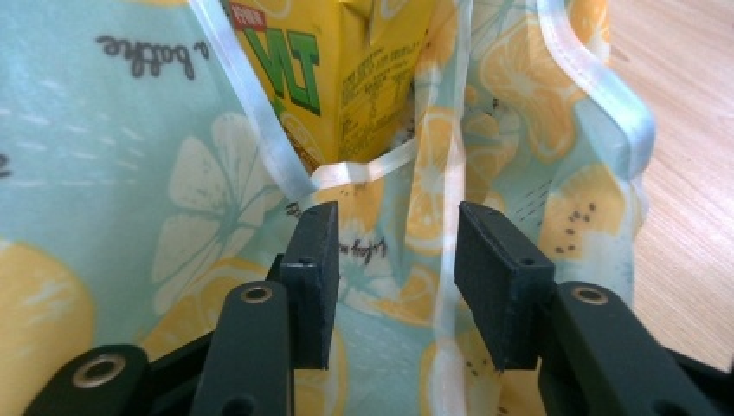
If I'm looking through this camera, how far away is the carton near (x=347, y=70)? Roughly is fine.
116 millimeters.

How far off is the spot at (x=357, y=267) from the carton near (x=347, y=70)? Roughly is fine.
82 millimeters.

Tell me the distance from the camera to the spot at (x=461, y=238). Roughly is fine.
99 millimeters.

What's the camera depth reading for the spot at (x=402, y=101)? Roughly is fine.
158 millimeters.

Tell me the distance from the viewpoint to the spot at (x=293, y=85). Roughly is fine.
140 millimeters.

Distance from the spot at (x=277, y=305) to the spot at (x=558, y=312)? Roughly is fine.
50 millimeters.

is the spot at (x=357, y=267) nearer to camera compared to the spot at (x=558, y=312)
No.

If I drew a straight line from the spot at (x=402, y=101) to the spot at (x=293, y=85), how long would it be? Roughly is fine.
46 millimeters.

